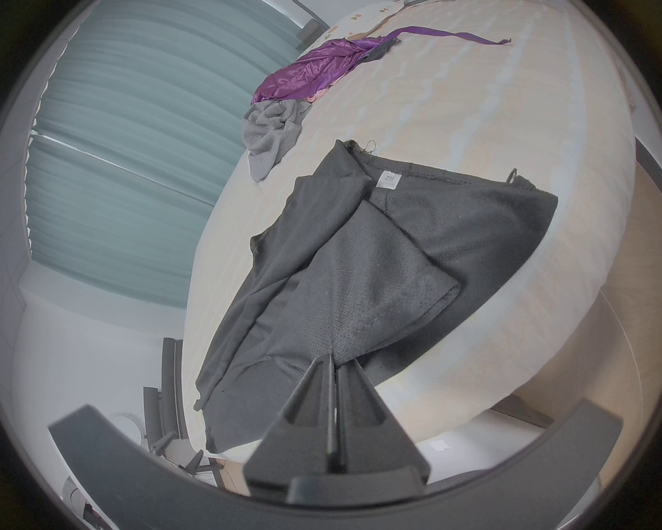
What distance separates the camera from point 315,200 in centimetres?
17.4

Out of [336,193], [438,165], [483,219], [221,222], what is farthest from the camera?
[221,222]

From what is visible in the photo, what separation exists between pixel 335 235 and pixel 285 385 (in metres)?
0.14

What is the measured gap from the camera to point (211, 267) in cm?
54.5

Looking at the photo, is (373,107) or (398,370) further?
(373,107)

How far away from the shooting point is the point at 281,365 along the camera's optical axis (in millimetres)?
151

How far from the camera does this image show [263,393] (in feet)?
0.54

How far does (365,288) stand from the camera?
0.10 metres

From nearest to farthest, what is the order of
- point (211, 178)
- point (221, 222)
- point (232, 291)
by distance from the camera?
1. point (232, 291)
2. point (221, 222)
3. point (211, 178)

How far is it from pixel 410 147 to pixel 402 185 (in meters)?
0.04

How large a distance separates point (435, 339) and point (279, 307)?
153 millimetres

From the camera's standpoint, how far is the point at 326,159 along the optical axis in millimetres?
193

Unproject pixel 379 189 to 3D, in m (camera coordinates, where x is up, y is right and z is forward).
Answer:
(0.061, 0.039, 0.135)

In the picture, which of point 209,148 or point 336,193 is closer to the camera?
point 336,193

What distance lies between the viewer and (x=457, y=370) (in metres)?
0.08

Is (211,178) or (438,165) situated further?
(211,178)

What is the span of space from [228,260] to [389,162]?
0.41 meters

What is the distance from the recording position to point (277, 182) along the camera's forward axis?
0.32 metres

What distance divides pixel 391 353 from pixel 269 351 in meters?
0.12

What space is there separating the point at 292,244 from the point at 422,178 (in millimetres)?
132

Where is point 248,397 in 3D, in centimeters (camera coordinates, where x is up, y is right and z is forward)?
(-16.6, -10.3, 18.1)

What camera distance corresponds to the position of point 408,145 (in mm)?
133

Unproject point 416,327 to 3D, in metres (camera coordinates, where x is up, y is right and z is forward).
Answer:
(-0.033, 0.046, 0.087)
